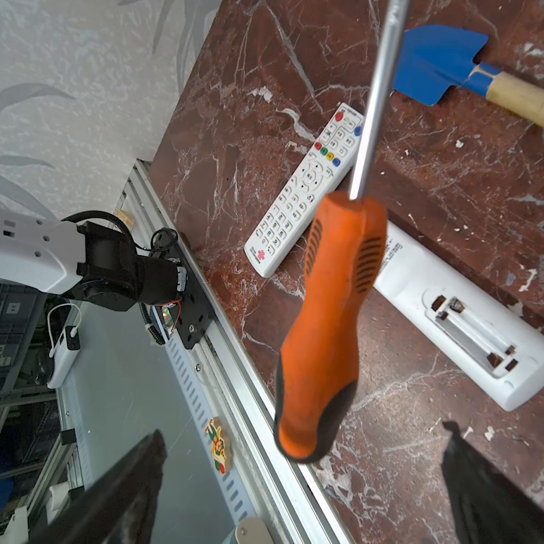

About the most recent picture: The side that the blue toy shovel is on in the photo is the right.
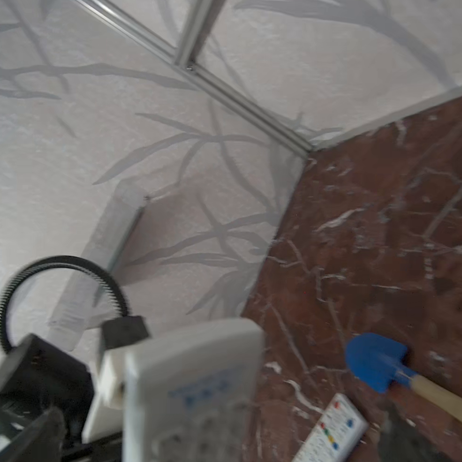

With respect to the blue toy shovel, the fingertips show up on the left side of the frame.
